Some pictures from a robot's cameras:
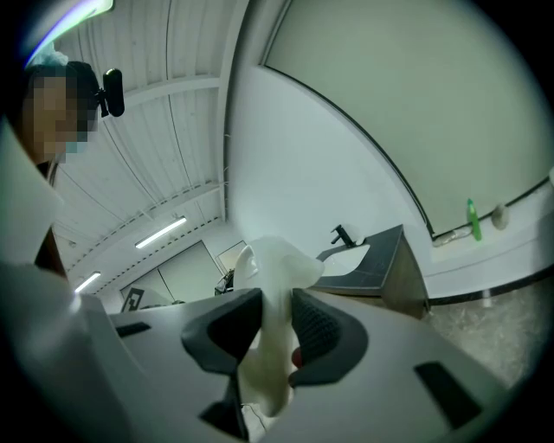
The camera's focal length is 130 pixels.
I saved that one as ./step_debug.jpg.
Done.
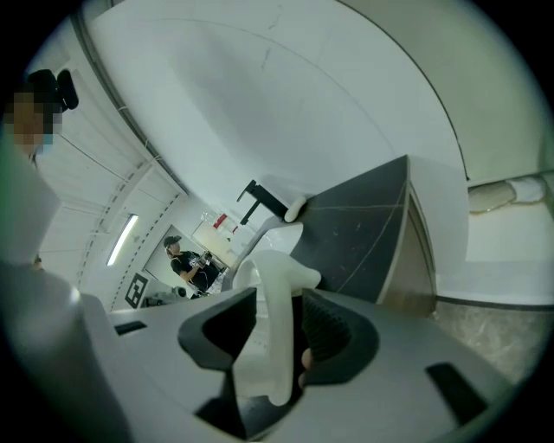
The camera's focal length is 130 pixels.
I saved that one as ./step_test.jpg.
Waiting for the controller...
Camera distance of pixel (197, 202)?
11 ft
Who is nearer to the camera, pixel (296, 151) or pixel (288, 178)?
pixel (296, 151)
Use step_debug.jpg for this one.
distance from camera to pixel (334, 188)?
3 ft
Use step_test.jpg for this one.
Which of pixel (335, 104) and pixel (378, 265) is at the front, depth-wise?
pixel (378, 265)
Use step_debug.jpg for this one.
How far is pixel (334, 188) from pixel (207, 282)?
13 ft
